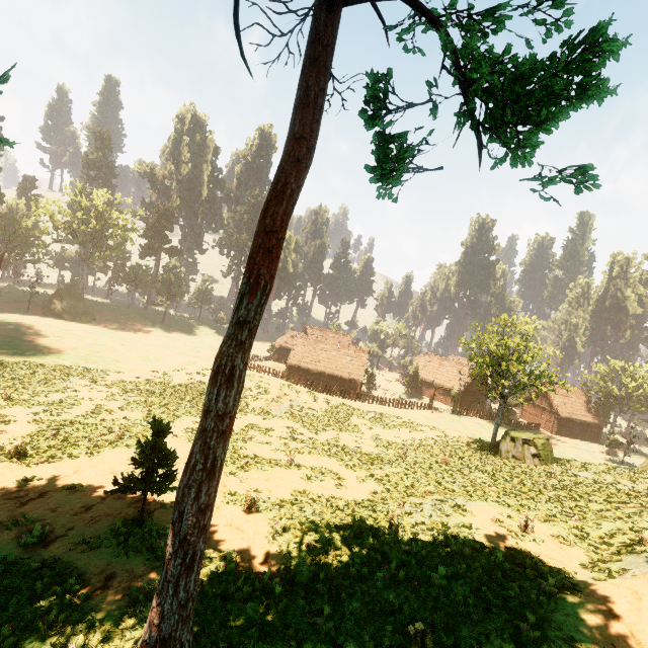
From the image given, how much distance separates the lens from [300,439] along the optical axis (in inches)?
950

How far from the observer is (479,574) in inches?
384

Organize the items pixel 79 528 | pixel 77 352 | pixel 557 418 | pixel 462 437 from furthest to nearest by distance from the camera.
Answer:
pixel 557 418 → pixel 77 352 → pixel 462 437 → pixel 79 528

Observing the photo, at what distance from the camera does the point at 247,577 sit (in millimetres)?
9156

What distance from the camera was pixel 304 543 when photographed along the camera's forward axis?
11.2 m

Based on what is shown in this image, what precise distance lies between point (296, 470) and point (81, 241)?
6439cm

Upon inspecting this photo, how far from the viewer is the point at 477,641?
24.4ft

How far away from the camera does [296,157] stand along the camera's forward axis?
5941mm

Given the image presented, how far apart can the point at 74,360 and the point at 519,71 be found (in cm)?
4093

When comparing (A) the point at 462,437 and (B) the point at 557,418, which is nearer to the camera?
(A) the point at 462,437

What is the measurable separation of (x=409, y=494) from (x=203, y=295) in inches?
2896

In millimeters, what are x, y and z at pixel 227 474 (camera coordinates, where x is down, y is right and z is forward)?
(7657, -4924, 16500)

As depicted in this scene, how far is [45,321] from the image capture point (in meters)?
48.0

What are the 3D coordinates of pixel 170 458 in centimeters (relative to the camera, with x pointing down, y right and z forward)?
(467, -534, 1129)

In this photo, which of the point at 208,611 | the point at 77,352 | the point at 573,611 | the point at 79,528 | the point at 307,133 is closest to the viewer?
the point at 307,133

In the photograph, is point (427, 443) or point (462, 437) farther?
point (462, 437)

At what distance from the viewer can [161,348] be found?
50969 millimetres

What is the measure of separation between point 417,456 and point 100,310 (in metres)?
65.4

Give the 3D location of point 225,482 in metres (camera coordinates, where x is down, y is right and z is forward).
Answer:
(7.62, -4.75, 15.59)

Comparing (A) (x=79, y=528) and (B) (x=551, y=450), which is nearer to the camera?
(A) (x=79, y=528)

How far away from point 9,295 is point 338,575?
246 feet

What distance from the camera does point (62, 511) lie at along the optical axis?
1120 cm

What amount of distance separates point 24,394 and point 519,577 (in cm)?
3053
